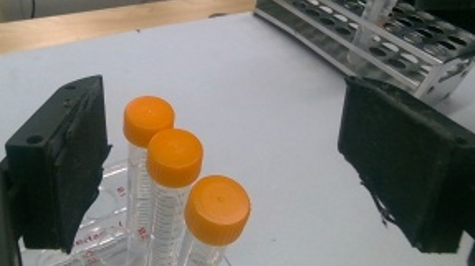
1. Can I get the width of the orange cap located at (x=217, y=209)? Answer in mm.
20
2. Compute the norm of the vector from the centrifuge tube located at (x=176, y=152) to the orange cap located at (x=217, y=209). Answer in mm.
26
